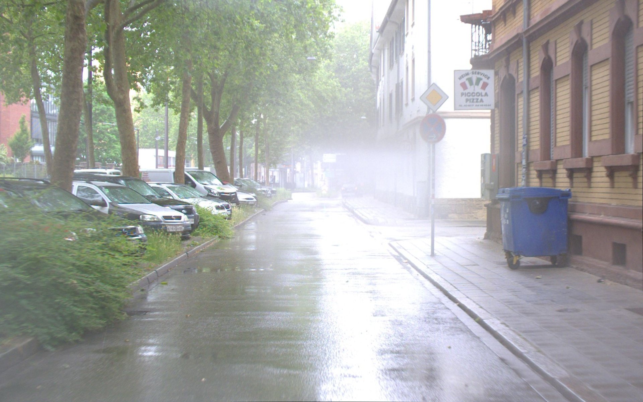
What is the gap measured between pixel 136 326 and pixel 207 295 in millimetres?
3222

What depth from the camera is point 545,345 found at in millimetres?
10349

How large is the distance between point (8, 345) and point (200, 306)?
4376 mm

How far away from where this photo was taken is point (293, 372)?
9172 mm

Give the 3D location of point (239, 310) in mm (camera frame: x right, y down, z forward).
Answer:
(-957, 1351, 13811)

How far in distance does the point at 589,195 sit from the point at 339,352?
9124 millimetres

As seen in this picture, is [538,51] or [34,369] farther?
[538,51]

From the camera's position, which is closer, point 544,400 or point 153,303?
point 544,400

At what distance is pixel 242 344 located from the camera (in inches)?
423

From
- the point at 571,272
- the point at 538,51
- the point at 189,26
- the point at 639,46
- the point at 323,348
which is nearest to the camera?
the point at 323,348

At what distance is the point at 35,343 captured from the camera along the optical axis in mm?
10245

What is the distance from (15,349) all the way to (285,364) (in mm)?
2273

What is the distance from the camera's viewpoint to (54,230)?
1249cm

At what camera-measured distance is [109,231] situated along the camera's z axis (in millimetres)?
13652

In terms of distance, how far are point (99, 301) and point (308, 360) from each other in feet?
9.34

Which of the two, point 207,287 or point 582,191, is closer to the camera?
point 207,287

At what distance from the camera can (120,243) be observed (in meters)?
13.7

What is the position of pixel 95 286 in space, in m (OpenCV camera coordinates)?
(-2.23, 0.89, 11.46)

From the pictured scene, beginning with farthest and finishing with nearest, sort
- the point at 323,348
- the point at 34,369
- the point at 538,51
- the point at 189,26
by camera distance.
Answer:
1. the point at 189,26
2. the point at 538,51
3. the point at 323,348
4. the point at 34,369

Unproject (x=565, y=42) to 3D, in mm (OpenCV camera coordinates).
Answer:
(4326, -2704, 20149)

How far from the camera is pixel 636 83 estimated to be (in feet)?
53.0

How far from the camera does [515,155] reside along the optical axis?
83.5 ft

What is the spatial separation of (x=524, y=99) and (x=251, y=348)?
16.1 meters
